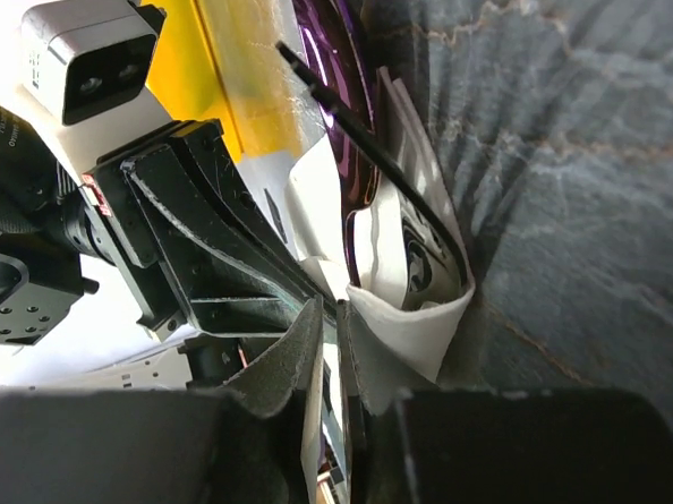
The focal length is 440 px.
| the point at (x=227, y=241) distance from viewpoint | 203 millimetres |
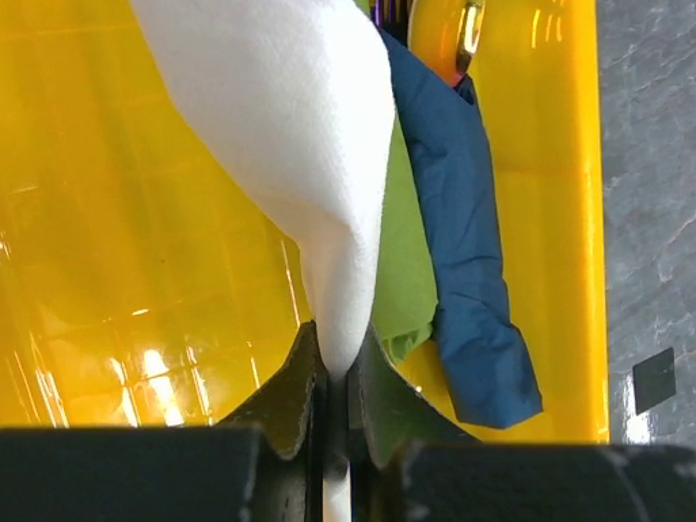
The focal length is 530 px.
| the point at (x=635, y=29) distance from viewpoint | 295 millimetres |
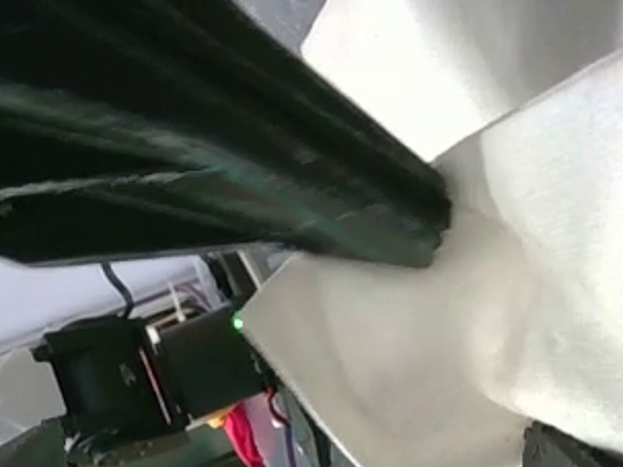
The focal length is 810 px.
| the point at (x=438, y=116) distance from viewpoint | 164 millimetres |
